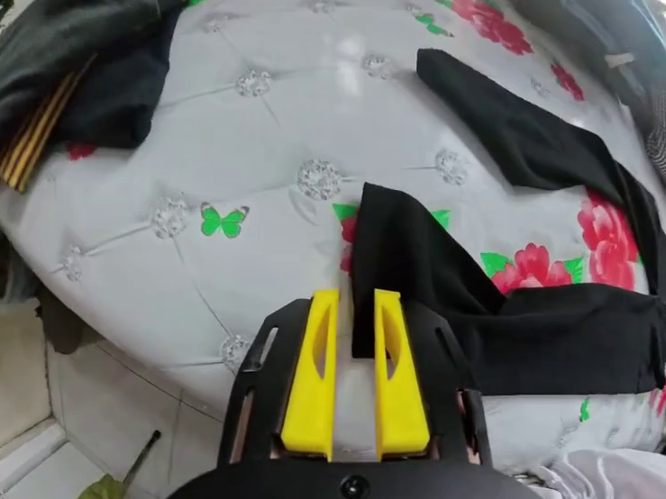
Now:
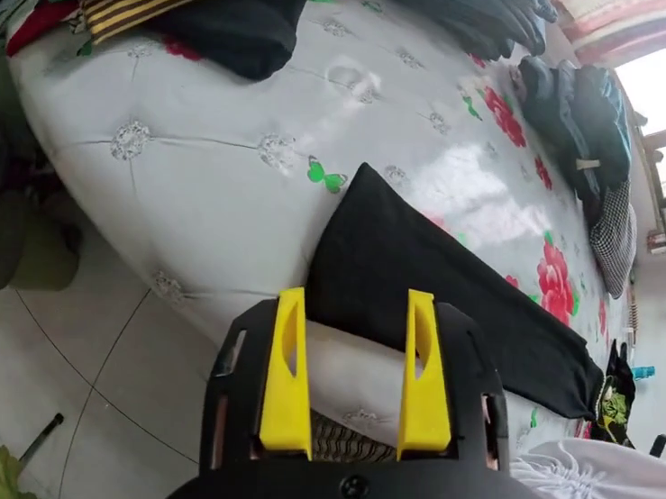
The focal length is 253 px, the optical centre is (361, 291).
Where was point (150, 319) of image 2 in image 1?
hidden
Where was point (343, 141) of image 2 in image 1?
[237, 163]
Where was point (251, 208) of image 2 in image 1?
[163, 291]
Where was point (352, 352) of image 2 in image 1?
hidden
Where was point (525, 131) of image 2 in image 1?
[528, 33]
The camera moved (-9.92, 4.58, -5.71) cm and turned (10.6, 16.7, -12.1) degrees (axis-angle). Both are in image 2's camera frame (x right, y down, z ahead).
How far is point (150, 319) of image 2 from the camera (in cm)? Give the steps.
In image 1: hidden, so can't triangulate
Depth by eye ≈ 70.8 cm
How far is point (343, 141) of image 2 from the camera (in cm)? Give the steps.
In image 1: (237, 163)
Lens distortion: too large to triangulate
Depth by eye ≈ 20.0 cm
